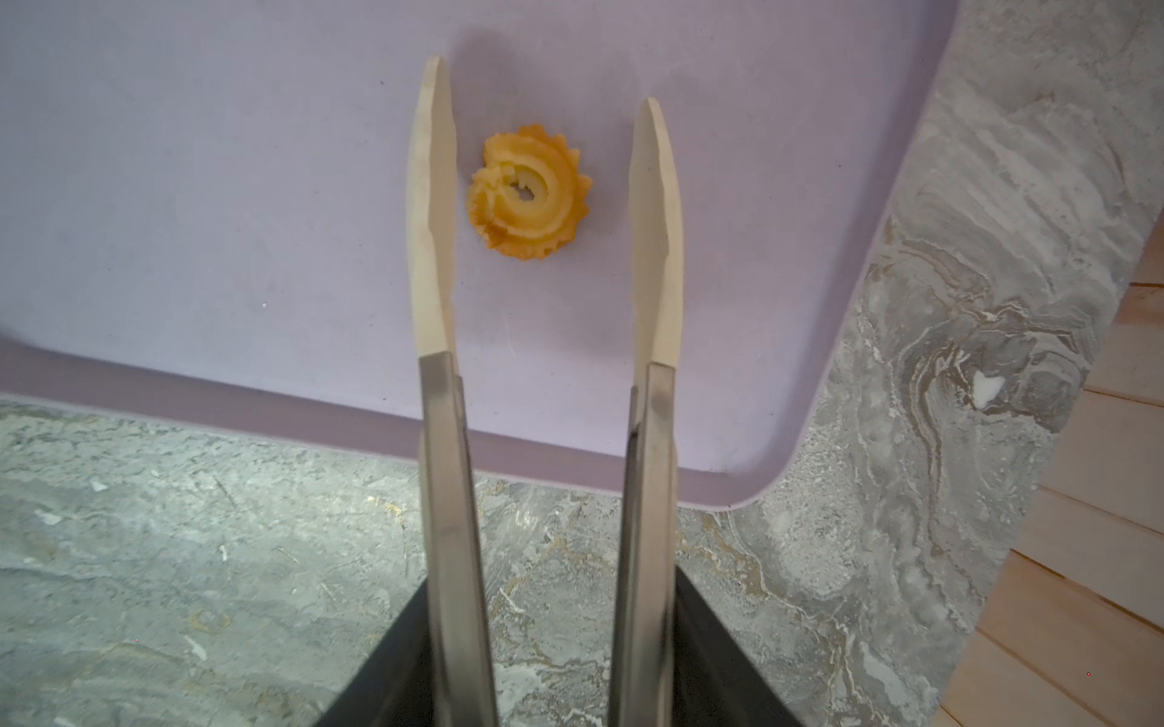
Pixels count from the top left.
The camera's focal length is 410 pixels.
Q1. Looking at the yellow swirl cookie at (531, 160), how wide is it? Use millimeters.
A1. 39 mm

